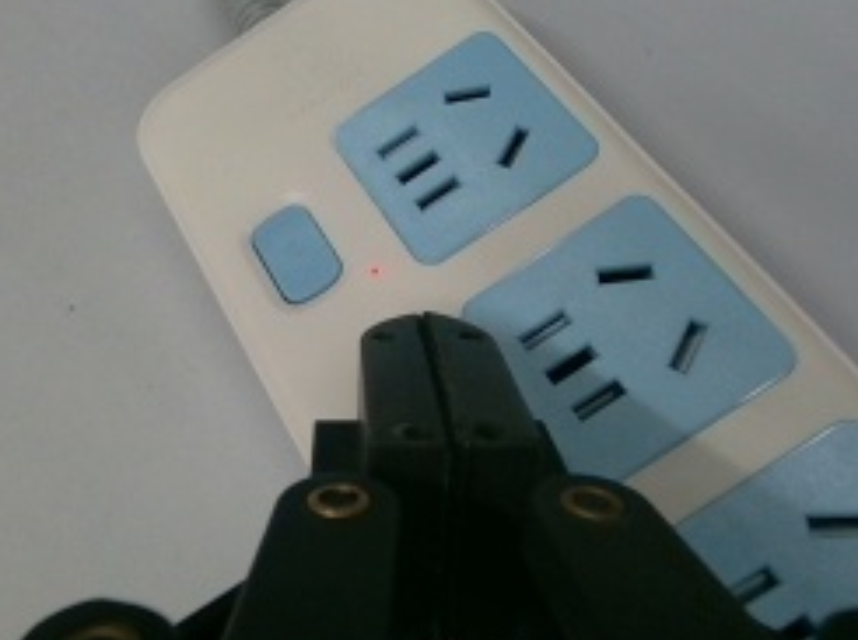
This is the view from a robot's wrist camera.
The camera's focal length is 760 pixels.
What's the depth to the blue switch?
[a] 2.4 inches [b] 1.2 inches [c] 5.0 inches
[c]
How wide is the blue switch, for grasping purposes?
0.4 inches.
